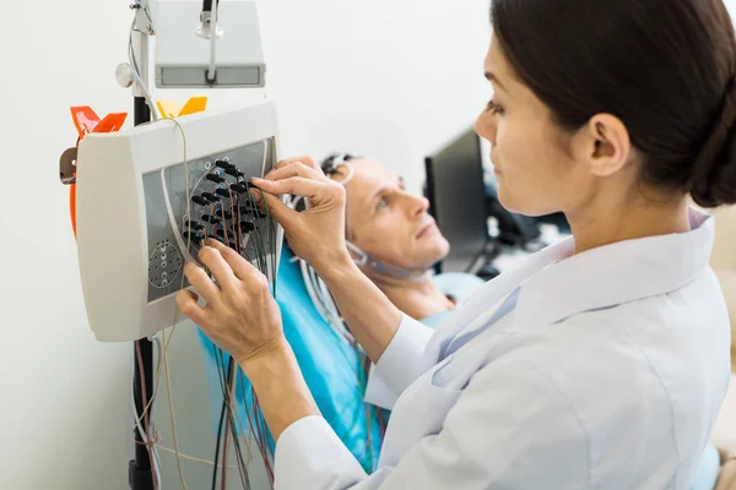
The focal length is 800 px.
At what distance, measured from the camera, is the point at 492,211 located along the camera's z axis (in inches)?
123

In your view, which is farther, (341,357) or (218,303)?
(341,357)

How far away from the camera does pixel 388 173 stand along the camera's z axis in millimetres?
2178

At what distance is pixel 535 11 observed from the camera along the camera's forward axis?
883 mm

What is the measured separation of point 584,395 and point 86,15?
3.75 ft

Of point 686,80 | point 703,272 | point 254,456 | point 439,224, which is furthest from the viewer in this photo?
point 439,224

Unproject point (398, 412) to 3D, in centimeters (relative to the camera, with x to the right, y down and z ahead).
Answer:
(4, 22, 106)

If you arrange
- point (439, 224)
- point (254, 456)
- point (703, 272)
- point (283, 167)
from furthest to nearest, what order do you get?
point (439, 224)
point (254, 456)
point (283, 167)
point (703, 272)

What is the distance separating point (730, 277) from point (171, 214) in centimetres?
178

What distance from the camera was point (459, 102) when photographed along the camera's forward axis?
125 inches

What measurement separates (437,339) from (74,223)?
0.55 metres

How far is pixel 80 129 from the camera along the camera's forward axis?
43.9 inches

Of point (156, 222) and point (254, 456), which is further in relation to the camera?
point (254, 456)

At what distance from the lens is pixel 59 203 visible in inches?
58.8

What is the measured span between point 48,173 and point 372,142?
1.31 metres

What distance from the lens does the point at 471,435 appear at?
909 mm

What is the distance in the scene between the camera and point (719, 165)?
36.1 inches

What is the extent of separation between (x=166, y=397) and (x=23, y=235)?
0.58 m

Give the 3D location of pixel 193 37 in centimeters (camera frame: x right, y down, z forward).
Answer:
(-25, -29, 113)

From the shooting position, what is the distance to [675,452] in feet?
3.02

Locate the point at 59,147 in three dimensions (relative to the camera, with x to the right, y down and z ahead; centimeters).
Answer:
(-57, -18, 147)

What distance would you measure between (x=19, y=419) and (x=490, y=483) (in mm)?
983

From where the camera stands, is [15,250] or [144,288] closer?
[144,288]
